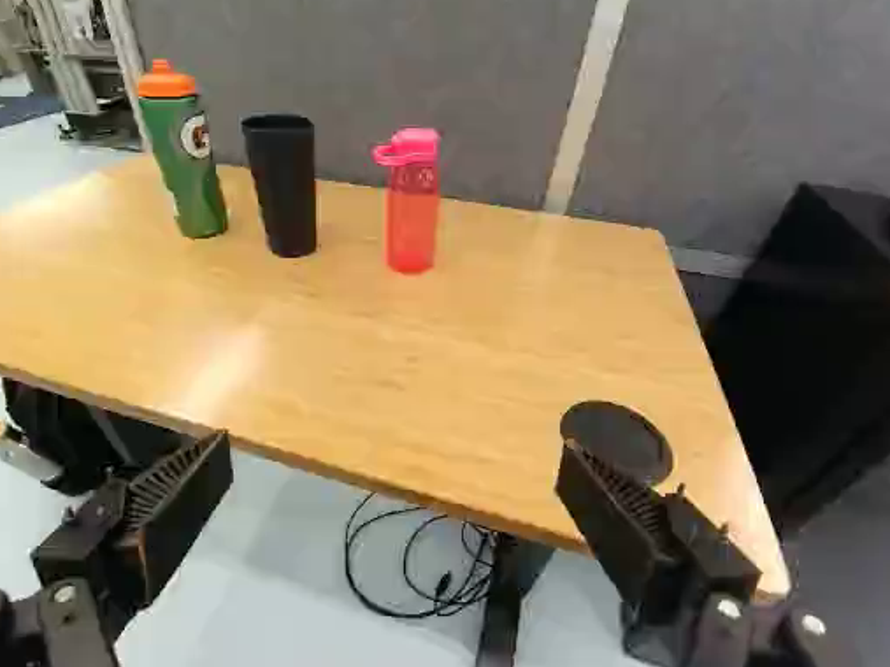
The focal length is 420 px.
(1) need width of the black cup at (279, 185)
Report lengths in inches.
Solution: 3.0 inches, roughly.
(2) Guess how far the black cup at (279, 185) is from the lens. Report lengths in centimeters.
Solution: Estimated at 53.3 centimeters.
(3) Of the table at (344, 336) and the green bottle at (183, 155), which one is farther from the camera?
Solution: The green bottle is deeper.
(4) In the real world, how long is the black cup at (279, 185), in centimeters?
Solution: Roughly 18.5 centimeters at its longest.
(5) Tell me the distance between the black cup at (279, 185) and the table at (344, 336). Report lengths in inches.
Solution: 8.7 inches or so.
